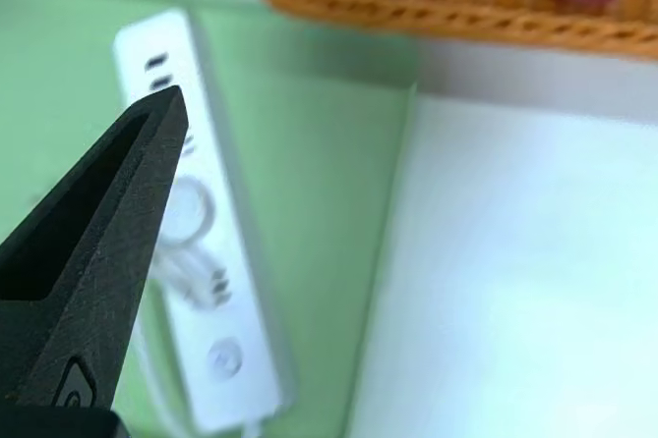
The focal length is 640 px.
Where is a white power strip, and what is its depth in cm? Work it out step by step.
Position in the image: (220, 327)
Edge pixels: (147, 20), (246, 424)
Size in the image = √((246 - 147)² + (424 - 20)²) = 416 px
Real size ≈ 23.6 cm
Distance = focal length × real size / size in the image = 640 × 23.6 / 416 = 36.3 cm
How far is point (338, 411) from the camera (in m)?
0.34
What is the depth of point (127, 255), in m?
0.09
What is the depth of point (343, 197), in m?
0.37
